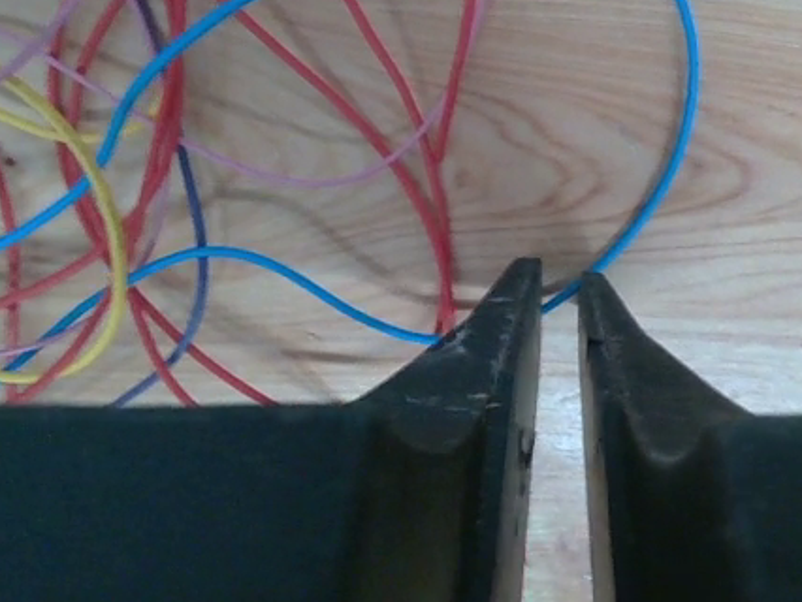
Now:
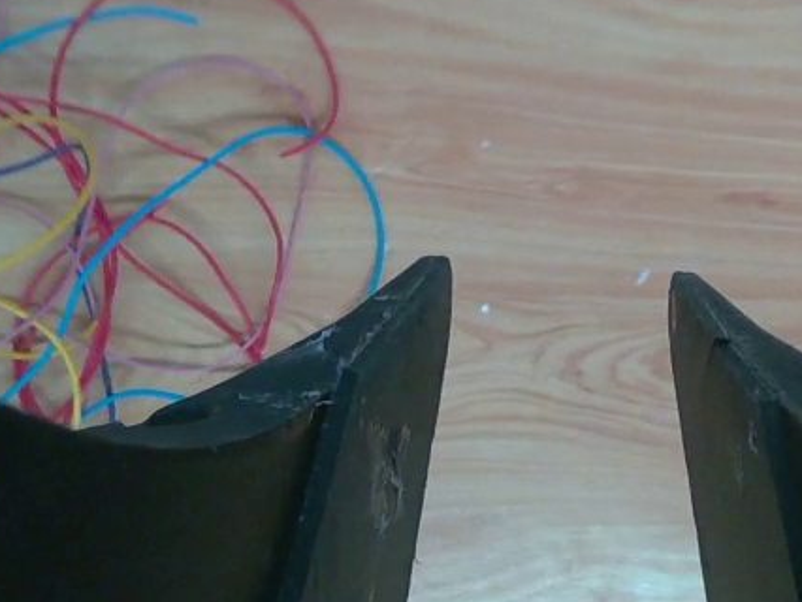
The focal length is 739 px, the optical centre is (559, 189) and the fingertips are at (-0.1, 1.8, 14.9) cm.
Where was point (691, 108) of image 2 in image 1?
out of view
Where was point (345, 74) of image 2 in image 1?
out of view
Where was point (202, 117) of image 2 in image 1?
out of view
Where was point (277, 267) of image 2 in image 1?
[464, 18]
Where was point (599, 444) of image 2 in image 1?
out of view
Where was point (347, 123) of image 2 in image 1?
out of view
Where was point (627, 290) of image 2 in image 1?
out of view
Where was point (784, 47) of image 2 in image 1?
out of view
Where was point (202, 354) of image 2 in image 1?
[340, 157]
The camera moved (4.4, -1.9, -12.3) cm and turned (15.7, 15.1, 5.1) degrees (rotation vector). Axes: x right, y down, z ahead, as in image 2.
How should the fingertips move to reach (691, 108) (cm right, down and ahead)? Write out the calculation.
Same point in image 1: out of view, so can't triangulate
Estimated depth ≈ 29.9 cm
Right of the camera = (x - centre x) × depth / focal length = (691 - 559) × 29.9 / 739 = 5.3 cm
Down from the camera = (y - centre y) × depth / focal length = (108 - 189) × 29.9 / 739 = -3.3 cm
Offset = (right, down, depth) - fingertips = (5.3, -3.3, 29.9) - (-0.1, 1.8, 14.9) = (5.4, -5.1, 15.0) cm
If I closed now, would that point be between the fingertips? no
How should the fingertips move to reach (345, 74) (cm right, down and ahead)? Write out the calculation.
Same point in image 1: out of view, so can't triangulate
Estimated depth ≈ 25.8 cm
Right of the camera = (x - centre x) × depth / focal length = (345 - 559) × 25.8 / 739 = -7.5 cm
Down from the camera = (y - centre y) × depth / focal length = (74 - 189) × 25.8 / 739 = -4.0 cm
Offset = (right, down, depth) - fingertips = (-7.5, -4.0, 25.8) - (-0.1, 1.8, 14.9) = (-7.4, -5.8, 10.9) cm
If I closed now, would that point be between the fingertips? no
